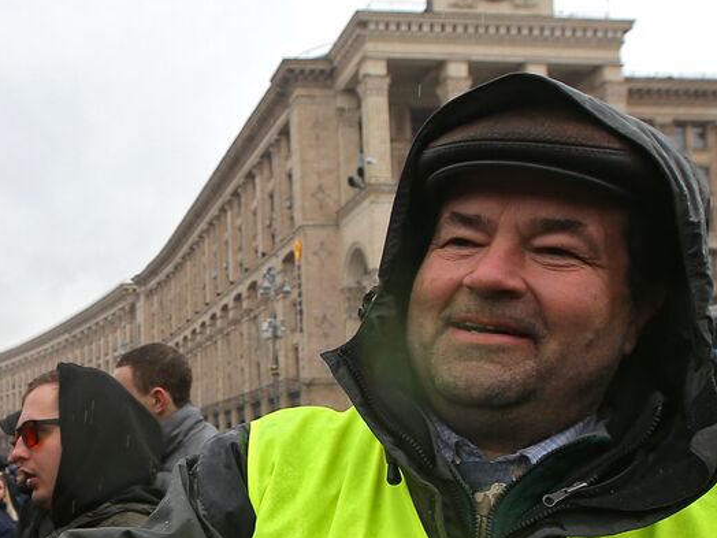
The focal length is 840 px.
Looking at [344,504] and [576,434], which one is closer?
[344,504]

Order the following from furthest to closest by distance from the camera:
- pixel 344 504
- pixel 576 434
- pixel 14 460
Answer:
pixel 14 460
pixel 576 434
pixel 344 504

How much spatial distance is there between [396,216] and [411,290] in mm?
150

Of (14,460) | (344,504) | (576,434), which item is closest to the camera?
(344,504)

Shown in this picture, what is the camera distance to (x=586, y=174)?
167cm

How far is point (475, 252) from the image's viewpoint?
1653 mm

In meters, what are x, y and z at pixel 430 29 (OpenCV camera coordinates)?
(2.71, -10.84, 44.03)

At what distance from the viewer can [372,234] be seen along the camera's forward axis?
3807cm

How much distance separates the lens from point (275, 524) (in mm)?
1330

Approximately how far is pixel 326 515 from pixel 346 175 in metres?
43.9

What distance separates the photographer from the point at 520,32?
45.9 meters

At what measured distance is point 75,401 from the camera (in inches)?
106

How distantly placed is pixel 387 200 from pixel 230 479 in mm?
37240

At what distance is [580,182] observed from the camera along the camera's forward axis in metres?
1.69

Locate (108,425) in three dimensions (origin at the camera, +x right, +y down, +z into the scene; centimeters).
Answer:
(-82, 51, 266)

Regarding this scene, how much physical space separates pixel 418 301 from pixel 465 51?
1743 inches

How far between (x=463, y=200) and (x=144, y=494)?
59.0 inches

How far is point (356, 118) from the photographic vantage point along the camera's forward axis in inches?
1802

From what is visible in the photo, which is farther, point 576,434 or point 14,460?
point 14,460

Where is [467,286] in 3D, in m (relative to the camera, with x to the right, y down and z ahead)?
(0.17, 0.04, 1.59)

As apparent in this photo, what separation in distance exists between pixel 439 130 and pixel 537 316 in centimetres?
43

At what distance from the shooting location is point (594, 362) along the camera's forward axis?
1.65 meters
